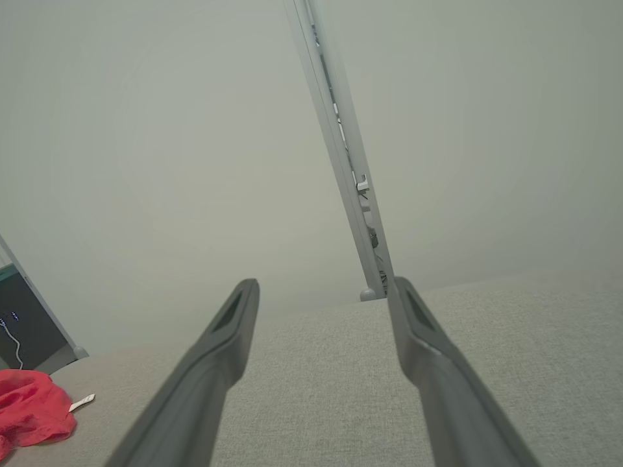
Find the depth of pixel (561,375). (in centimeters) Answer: 23.6cm
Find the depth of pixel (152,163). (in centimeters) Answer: 75.2cm
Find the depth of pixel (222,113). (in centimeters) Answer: 68.9cm
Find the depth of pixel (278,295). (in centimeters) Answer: 80.2cm
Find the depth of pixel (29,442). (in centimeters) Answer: 36.1cm
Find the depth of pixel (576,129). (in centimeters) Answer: 56.9cm
